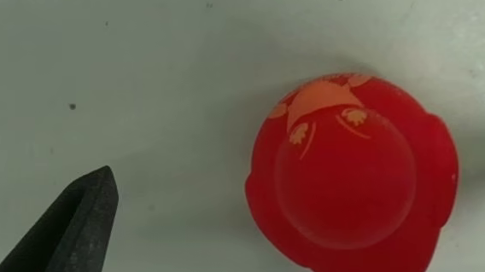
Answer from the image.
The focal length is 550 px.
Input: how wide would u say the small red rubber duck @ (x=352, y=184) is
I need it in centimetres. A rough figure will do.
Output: 5 centimetres.
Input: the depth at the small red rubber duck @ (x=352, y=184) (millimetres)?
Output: 101 millimetres.
